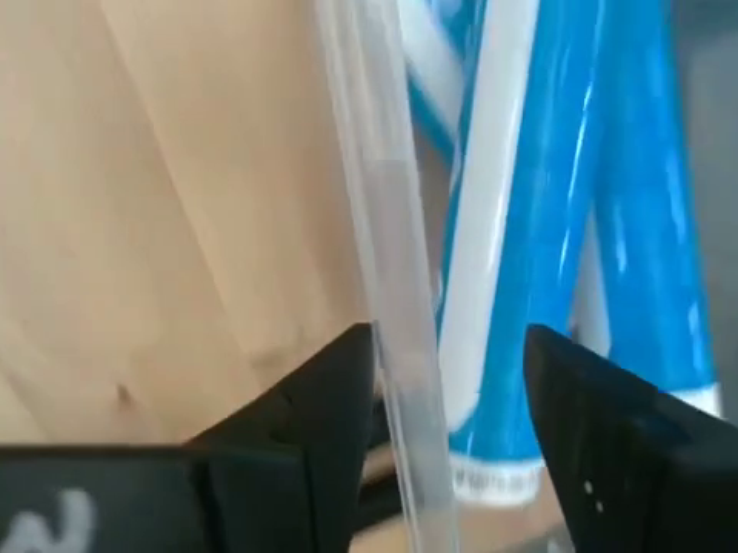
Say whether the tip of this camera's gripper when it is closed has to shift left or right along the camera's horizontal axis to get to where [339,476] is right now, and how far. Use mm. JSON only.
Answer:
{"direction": "left", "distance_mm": 23}

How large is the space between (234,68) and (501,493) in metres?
0.197

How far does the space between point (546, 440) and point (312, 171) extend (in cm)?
17.8

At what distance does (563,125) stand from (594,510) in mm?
111

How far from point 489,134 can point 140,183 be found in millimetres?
150

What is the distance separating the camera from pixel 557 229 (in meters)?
0.153

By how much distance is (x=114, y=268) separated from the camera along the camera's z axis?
226mm

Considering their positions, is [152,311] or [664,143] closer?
[664,143]

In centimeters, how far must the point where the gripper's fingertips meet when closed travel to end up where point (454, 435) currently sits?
7.1

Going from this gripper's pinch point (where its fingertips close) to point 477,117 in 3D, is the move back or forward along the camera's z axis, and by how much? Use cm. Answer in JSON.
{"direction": "forward", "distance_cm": 3.9}

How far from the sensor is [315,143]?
0.234m

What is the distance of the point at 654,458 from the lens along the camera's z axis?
5.8 cm

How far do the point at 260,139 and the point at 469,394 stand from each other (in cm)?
14.4

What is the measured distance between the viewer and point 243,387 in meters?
0.266

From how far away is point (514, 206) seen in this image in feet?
0.493

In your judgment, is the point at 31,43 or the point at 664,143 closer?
the point at 664,143

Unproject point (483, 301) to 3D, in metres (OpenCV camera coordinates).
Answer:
(0.037, 0.008, 0.158)

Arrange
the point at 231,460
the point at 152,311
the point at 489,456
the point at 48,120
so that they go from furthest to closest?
1. the point at 152,311
2. the point at 48,120
3. the point at 489,456
4. the point at 231,460

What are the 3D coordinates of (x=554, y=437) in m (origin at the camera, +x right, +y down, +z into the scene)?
(0.033, 0.029, 0.088)

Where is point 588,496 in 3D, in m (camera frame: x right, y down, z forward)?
(0.034, 0.035, 0.075)

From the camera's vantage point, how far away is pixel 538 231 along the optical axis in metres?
0.152

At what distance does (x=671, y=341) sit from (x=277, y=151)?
18.0cm

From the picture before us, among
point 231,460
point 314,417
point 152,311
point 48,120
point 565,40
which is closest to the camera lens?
point 231,460

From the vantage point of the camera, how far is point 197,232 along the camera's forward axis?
232 mm

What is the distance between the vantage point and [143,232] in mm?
224

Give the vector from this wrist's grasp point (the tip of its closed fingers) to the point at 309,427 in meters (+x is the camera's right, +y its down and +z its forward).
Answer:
(-0.025, 0.002, -0.040)

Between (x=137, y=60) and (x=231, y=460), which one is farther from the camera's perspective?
(x=137, y=60)
